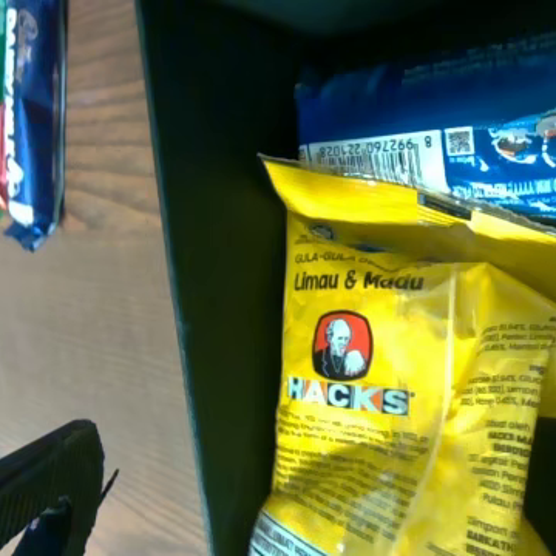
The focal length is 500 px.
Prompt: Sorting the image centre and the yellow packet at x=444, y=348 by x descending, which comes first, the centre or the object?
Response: the object

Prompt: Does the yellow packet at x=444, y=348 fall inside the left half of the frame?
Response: no

